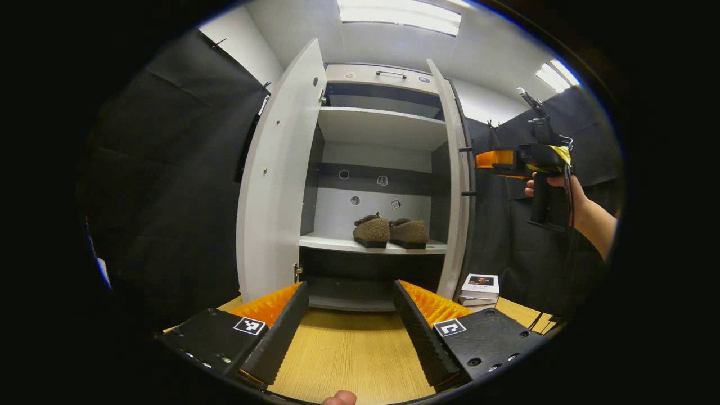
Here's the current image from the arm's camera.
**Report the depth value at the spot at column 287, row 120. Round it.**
28 cm.

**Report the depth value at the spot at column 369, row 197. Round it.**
73 cm.

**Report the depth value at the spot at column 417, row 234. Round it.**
43 cm.

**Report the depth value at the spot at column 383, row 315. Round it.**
55 cm.

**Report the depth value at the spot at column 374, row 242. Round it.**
43 cm.

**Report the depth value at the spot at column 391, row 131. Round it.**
59 cm.

